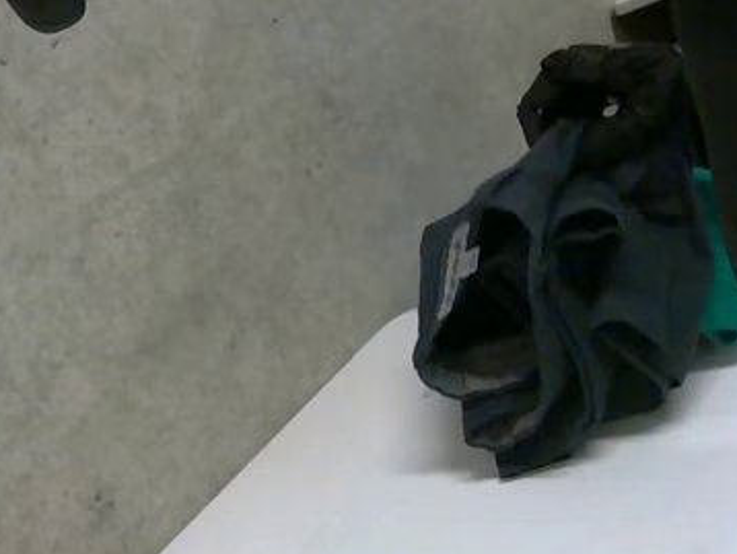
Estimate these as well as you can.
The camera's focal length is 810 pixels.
- point [530, 468] depth estimate: 589 mm
- point [283, 522] depth estimate: 680 mm
- point [513, 443] depth estimate: 579 mm
- point [490, 62] depth estimate: 1243 mm
- point [377, 50] depth estimate: 1050 mm
- point [375, 227] depth estimate: 1004 mm
- point [480, 528] depth value: 556 mm
